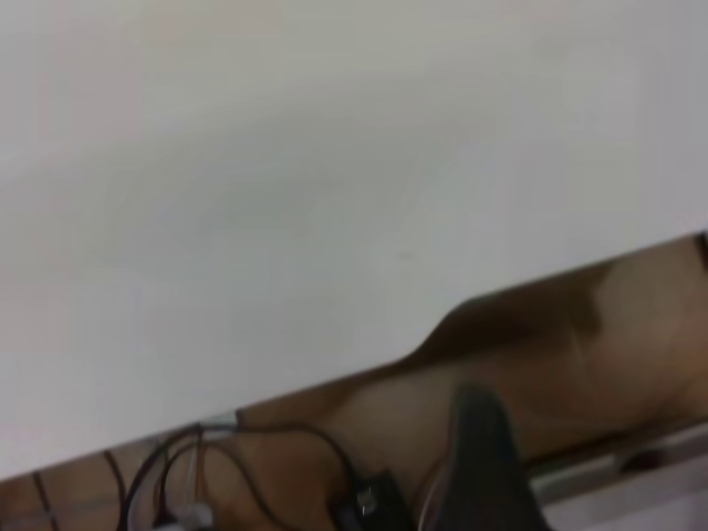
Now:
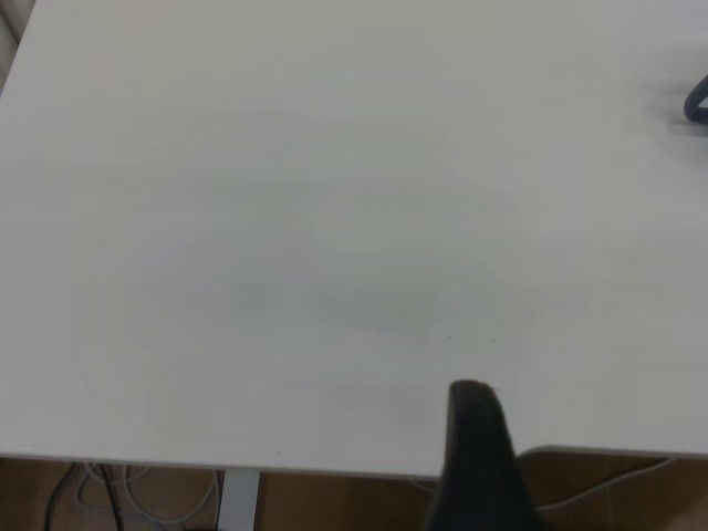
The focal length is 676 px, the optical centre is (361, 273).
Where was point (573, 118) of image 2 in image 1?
out of view
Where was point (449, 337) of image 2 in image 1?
[349, 225]
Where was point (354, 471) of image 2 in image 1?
[296, 391]
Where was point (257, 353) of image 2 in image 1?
[156, 308]
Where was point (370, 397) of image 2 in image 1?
[288, 314]
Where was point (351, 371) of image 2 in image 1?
[260, 294]
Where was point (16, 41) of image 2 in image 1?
out of view
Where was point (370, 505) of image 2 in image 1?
hidden
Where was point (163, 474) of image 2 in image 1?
hidden
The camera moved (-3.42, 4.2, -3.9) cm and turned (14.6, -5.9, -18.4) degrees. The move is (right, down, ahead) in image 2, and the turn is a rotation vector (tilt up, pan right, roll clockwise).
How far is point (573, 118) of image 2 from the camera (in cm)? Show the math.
In image 1: out of view, so can't triangulate
Depth by eye ≈ 58.0 cm
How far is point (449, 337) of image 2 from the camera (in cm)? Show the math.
In image 1: (349, 225)
Lens distortion: small
With the camera's turn undone = (349, 225) rotated by (-14.6, 5.9, 18.4) degrees = (406, 406)
Shift in y = 406 - 337 = 69 px
Pixels from centre = 406 - 273 = 133 px
Depth = (focal length × move down - pixels from centre × move ahead) / shift = (676 × 4.2 - 133 × (-3.9)) / 69 = (2839.2 - (-518.7)) / 69 = 3357.9 / 69 = 48.7 cm
